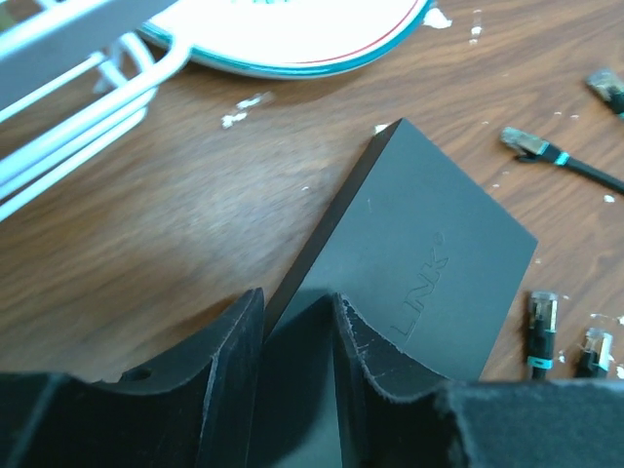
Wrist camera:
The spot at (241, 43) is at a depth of 15 cm.
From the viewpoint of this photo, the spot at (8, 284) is 13 cm away.
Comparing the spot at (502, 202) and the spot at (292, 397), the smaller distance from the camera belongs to the spot at (292, 397).
